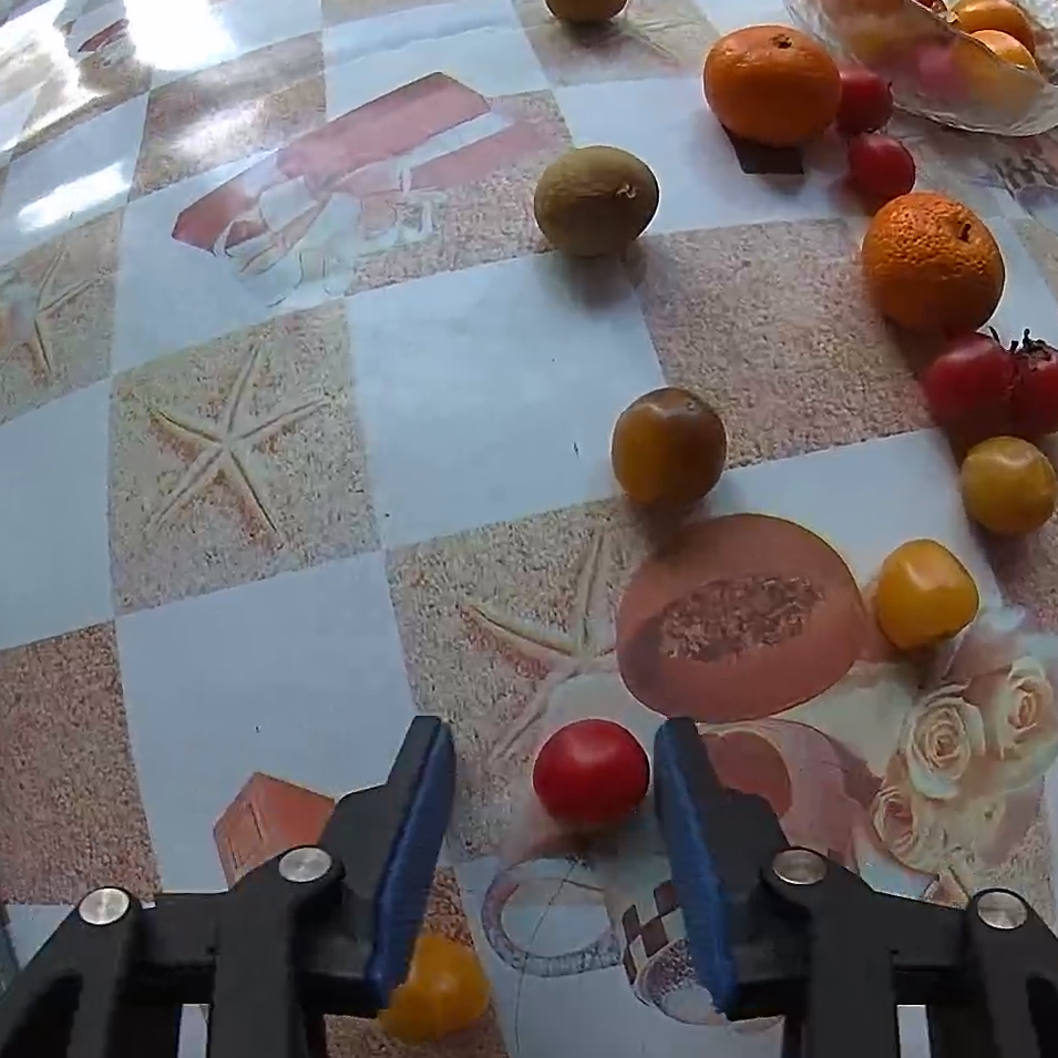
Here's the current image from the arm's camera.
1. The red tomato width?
about 2.1 centimeters
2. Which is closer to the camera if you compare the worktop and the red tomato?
the red tomato
